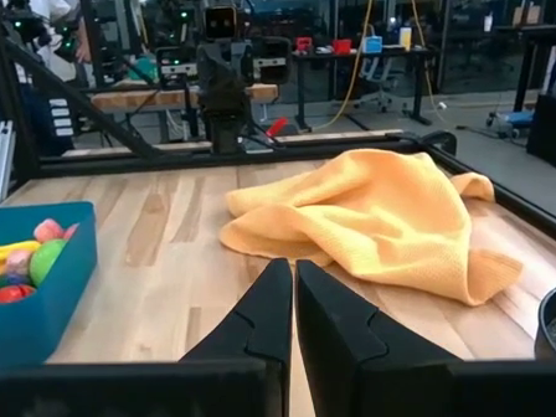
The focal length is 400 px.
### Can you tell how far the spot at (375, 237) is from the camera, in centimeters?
45.0 centimeters

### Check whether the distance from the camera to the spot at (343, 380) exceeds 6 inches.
nope

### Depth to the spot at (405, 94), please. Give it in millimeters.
4878 millimeters

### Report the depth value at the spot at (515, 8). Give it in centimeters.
362.7 centimeters

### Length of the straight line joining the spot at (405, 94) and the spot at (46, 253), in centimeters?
502.4 centimeters

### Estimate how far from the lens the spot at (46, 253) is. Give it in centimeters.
37.5 centimeters

